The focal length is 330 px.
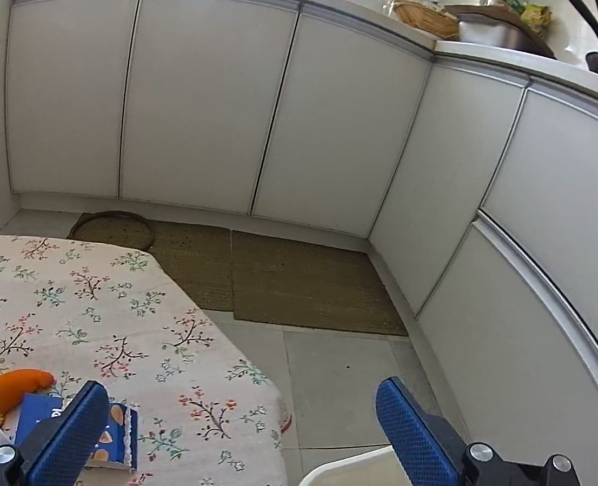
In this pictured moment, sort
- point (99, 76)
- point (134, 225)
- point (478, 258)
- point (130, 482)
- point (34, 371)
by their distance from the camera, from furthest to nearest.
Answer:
point (134, 225) → point (99, 76) → point (478, 258) → point (34, 371) → point (130, 482)

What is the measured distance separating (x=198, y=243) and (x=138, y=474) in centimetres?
79.8

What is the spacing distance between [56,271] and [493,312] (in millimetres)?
724

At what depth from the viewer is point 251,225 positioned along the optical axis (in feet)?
3.418

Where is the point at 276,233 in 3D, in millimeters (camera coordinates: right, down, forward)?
(-73, -31, 1073)

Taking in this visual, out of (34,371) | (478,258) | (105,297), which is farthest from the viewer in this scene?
(478,258)

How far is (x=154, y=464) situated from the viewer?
0.664 ft

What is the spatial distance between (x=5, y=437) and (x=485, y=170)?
851mm

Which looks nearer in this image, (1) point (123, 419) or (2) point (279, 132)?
(1) point (123, 419)

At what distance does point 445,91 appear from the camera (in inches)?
30.69

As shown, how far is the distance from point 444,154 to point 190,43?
27.01 inches

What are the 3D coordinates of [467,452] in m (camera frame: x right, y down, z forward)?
(0.045, 0.049, 0.063)

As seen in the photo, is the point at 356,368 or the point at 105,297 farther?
the point at 356,368

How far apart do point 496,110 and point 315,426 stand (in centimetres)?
75.9

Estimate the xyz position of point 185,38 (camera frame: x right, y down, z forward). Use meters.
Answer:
(-0.254, -0.530, 0.693)

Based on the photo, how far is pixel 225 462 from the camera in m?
0.226

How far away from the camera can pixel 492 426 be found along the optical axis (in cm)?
47.5

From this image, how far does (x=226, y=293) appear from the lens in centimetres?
79.9

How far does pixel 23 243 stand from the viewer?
346mm

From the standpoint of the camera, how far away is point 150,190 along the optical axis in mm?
894

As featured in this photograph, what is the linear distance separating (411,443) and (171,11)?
36.18 inches

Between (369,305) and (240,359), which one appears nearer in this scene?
(240,359)

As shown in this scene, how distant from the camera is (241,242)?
1.014 meters
